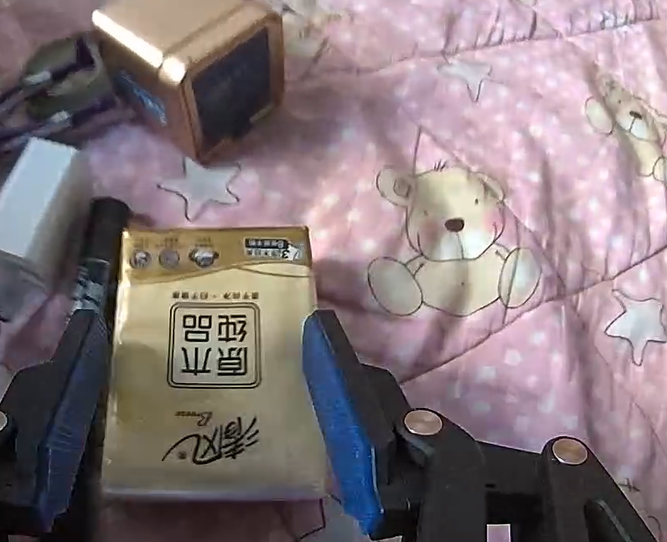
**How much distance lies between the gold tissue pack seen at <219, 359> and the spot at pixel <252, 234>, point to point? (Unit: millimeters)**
37

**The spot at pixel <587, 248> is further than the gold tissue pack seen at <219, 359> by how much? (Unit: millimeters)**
52

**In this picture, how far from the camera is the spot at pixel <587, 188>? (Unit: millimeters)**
187

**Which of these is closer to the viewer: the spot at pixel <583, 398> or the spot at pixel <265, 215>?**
spot at pixel <583, 398>

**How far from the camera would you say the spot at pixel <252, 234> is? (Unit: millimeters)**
141

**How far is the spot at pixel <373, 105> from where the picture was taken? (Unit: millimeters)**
194

